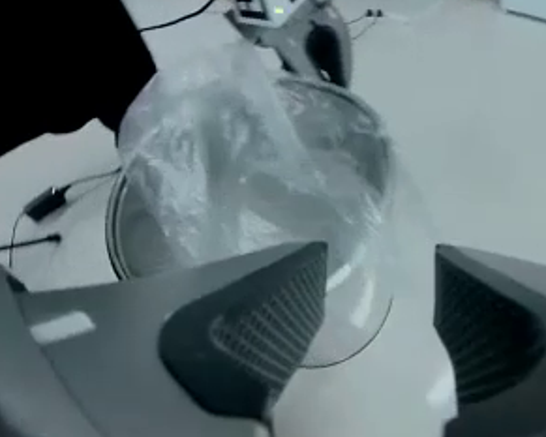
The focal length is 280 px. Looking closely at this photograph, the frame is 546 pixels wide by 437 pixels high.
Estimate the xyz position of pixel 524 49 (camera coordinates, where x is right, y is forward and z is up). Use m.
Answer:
(0.830, 0.576, 0.523)

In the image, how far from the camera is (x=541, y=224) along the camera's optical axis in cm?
36.7

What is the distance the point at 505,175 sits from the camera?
0.433 meters

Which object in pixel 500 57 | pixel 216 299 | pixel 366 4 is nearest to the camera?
pixel 216 299

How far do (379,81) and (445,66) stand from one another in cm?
22.7

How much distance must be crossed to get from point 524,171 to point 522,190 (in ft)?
0.165

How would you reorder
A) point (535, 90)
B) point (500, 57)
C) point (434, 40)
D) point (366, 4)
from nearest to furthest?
point (535, 90), point (500, 57), point (434, 40), point (366, 4)

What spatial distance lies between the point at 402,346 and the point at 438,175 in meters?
0.317

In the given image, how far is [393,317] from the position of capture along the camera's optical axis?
411 millimetres

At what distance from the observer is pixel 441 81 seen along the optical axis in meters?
0.618

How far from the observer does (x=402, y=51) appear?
29.27 inches

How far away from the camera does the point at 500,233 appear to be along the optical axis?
1.296ft

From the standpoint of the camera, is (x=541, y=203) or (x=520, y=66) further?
(x=520, y=66)

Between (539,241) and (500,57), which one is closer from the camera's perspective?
(539,241)

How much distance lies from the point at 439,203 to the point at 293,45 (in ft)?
1.255

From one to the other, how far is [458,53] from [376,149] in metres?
0.804

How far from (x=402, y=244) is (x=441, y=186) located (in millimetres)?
144

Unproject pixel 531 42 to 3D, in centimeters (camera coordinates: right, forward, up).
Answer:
(90.2, 58.0, 57.6)

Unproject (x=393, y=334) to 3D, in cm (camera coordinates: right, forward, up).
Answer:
(15.7, 40.0, -17.7)

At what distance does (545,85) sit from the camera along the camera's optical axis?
1.583ft

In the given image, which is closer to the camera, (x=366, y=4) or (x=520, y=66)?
(x=520, y=66)

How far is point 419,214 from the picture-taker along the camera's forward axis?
469 millimetres

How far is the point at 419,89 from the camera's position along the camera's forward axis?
627mm
